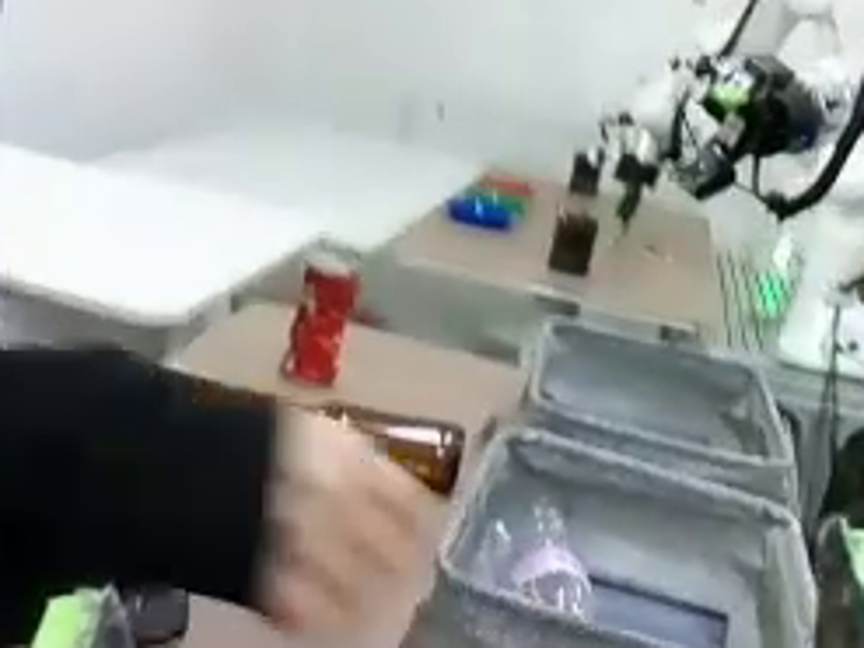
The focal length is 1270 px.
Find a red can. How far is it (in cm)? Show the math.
Location: (334, 288)
Edges: (306, 384), (337, 262)
Apparent size = sqrt((337 - 306)**2 + (384 - 262)**2) = 126 px
Real size ~ 11.9 cm
Depth = focal length * real size / apparent size = 1270 * 11.9 / 126 = 119.9 cm
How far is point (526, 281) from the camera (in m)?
2.177
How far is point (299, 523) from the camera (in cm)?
45.2
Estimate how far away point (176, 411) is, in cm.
45.1
